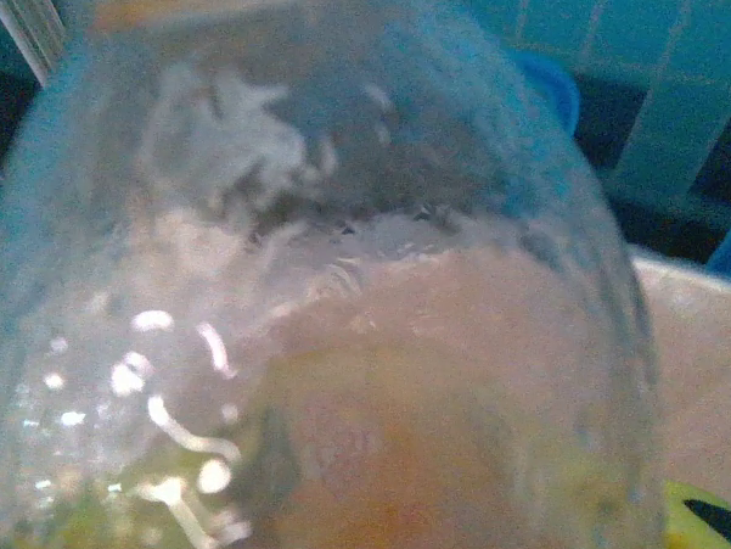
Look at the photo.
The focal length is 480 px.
From the viewpoint of this photo, the spot at pixel x=703, y=300 is 154 mm away.
When the spot at pixel x=575, y=76 and the spot at pixel x=687, y=326 are compared by distance to the camera, the closer is the spot at pixel x=687, y=326.
The actual distance between the spot at pixel x=703, y=300 and the spot at pixel x=578, y=101 is close to 158 mm.
From the lens, the spot at pixel x=717, y=446 is about 183 mm away.
Looking through the camera, the spot at pixel x=578, y=101 is about 269 mm away.
From where the picture was taken, the spot at pixel x=62, y=23 is about 509 mm away.
The estimated distance from the spot at pixel x=10, y=18 to the spot at pixel x=687, y=326 is 646 mm.
The vector from the spot at pixel x=62, y=23 to the spot at pixel x=575, y=76 has a length of 533 mm.
